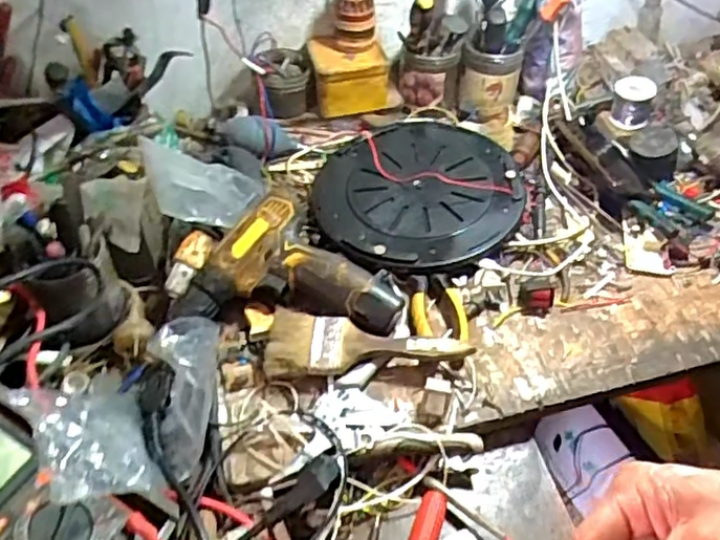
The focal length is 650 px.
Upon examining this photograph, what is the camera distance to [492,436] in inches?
24.54

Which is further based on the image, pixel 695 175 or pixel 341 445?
pixel 695 175

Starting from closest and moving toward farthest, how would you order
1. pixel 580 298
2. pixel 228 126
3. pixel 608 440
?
pixel 580 298 → pixel 228 126 → pixel 608 440

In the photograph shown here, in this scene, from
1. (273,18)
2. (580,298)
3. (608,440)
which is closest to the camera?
(580,298)

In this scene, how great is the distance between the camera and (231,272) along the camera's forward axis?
2.152 feet

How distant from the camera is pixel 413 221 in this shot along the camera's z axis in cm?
74.8

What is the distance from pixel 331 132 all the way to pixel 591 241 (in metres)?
0.399

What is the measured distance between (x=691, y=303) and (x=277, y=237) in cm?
46.2

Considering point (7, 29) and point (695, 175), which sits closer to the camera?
point (7, 29)

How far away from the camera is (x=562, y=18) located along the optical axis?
0.913 m

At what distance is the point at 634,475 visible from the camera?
13.42 inches

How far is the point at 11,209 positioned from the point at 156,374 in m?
0.202

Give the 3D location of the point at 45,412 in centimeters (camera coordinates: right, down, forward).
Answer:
(-24.5, 11.1, 51.2)

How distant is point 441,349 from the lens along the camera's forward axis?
61.8 cm

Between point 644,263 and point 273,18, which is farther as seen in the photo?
point 273,18

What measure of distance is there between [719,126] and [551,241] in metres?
0.358

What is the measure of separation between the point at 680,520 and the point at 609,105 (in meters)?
0.769

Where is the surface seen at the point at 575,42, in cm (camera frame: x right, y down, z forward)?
(32.6, -34.3, 97.9)

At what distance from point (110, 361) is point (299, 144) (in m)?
0.400

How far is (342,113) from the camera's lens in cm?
94.7

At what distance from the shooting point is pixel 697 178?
2.872ft

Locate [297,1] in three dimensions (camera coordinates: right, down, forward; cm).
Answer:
(-9.3, -39.7, 96.9)

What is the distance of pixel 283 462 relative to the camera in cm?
56.5
